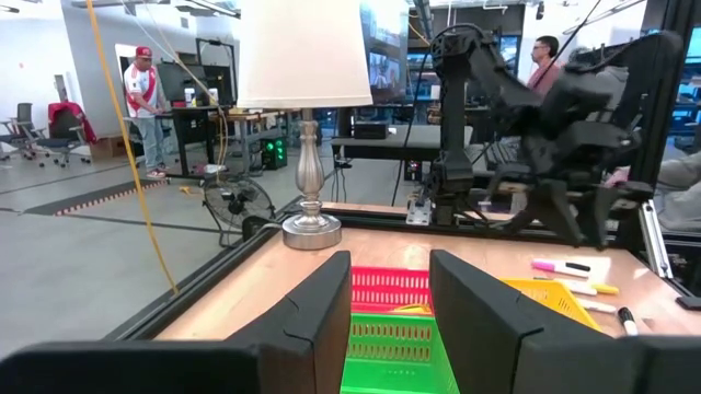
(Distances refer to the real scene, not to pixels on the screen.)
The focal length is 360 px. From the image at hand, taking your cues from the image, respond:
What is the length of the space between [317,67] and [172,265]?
2.383 m

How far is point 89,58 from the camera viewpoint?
16.909ft

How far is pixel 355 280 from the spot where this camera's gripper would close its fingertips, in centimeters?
43.1

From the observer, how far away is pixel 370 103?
0.715 meters

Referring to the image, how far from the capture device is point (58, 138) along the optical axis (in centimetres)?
482.3

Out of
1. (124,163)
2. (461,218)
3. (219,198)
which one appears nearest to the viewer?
(461,218)

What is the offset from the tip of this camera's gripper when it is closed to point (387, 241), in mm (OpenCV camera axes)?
(70, 78, 733)

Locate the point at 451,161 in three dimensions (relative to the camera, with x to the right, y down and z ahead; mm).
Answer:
(202, -81, 728)

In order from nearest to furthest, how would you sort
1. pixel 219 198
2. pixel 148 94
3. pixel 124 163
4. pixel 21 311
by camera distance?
pixel 21 311 → pixel 219 198 → pixel 148 94 → pixel 124 163

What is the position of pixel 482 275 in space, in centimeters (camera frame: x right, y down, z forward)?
(3.1, 1.8, 8.6)

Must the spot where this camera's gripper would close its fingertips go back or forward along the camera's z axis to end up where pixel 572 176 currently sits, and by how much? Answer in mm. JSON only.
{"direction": "forward", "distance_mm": 307}

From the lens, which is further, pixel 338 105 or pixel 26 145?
pixel 26 145

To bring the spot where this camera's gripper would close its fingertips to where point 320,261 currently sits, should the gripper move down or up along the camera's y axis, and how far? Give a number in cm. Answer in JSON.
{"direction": "down", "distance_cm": 10.7}

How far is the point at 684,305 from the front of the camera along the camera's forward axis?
546 mm

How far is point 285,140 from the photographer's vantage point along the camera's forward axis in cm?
513.2

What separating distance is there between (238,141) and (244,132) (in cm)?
20.4

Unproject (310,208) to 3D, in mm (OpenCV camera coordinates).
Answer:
(-103, 19, 854)

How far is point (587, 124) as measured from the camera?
41.3 centimetres

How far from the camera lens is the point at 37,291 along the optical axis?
2.207m

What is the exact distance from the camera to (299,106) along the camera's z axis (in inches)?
26.46

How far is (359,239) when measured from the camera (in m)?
0.856

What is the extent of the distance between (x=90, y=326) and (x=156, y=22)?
4881 millimetres

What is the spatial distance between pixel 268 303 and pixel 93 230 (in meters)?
3.451

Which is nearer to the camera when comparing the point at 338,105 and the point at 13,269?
the point at 338,105

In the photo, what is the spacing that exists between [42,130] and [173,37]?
2263 millimetres

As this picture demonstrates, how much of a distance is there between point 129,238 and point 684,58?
3.525 meters

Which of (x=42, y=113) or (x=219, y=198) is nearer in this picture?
(x=219, y=198)
